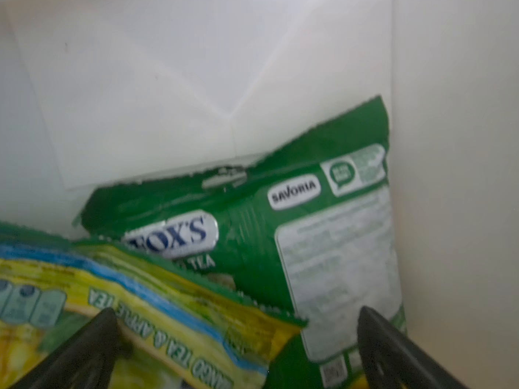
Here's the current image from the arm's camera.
To be in the horizontal centre of the wrist-camera image, the yellow pack at x=26, y=283 would need to be nudged to the right.
Direction to move the gripper sideways, toward the green pack at x=283, y=227: right.
